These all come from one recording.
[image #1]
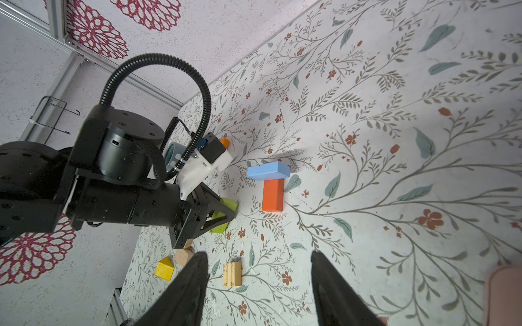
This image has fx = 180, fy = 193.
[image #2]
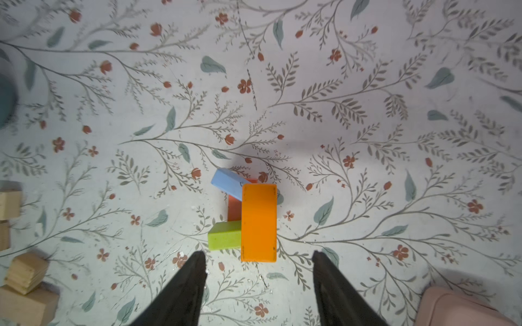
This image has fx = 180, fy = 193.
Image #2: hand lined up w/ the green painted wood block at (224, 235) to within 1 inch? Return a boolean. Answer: false
